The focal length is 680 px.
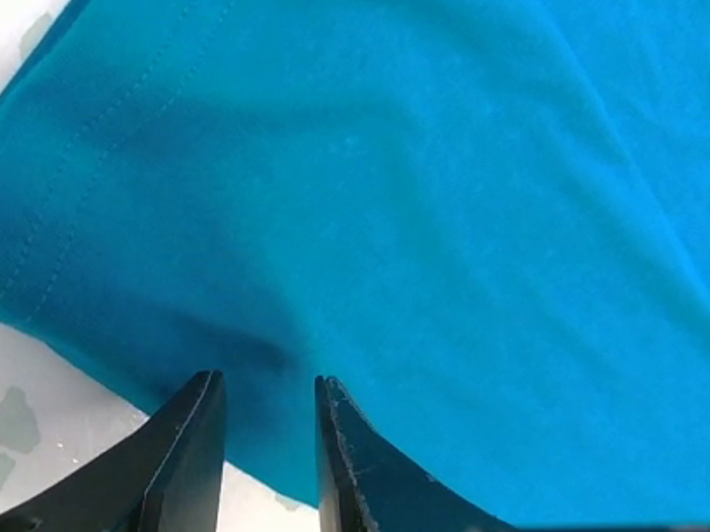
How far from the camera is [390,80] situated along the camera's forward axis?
15.7cm

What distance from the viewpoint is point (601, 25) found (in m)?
0.183

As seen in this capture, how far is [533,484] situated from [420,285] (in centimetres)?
8.4

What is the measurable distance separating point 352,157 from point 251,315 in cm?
4.3

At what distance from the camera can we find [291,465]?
0.171 m

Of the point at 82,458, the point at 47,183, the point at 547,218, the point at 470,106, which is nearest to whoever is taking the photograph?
the point at 47,183

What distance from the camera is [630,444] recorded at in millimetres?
233

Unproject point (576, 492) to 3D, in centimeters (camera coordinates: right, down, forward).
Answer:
(7.3, 7.5, 22.7)

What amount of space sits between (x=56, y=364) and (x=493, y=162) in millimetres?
116

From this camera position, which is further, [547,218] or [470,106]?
[547,218]

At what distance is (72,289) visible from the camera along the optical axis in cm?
13.2

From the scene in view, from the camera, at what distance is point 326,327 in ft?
0.547

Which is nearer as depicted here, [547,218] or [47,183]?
[47,183]

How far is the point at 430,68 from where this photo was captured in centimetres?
16.2

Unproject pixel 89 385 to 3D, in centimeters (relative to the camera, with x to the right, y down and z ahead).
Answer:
(-5.8, 2.6, 14.4)

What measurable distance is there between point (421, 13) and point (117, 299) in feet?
0.306

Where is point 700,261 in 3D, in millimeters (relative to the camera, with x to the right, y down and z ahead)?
(111, -1, 227)

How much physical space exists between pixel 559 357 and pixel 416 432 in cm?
5.1

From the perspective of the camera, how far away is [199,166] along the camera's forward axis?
0.140m

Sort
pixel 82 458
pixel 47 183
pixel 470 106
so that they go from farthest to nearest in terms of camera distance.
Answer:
1. pixel 470 106
2. pixel 82 458
3. pixel 47 183

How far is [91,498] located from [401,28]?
4.68 inches

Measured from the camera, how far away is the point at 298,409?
0.168 meters

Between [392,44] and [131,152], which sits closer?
[131,152]
